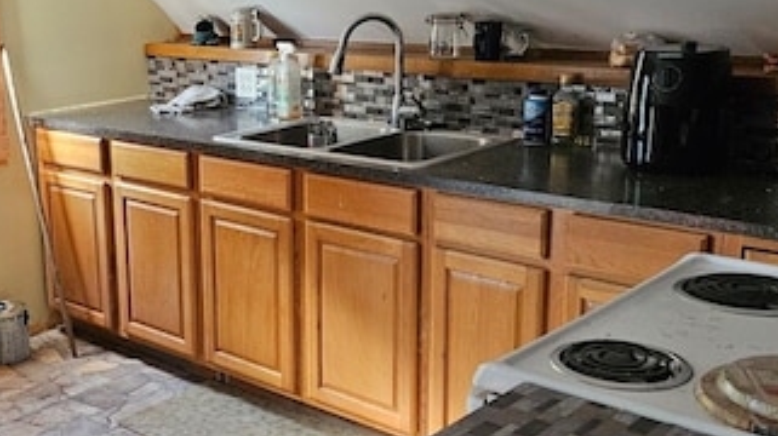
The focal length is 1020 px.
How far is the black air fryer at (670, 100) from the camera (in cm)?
260.2
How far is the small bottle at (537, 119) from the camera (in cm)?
303.9
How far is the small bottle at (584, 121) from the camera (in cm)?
298.6
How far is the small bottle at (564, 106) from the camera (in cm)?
299.0
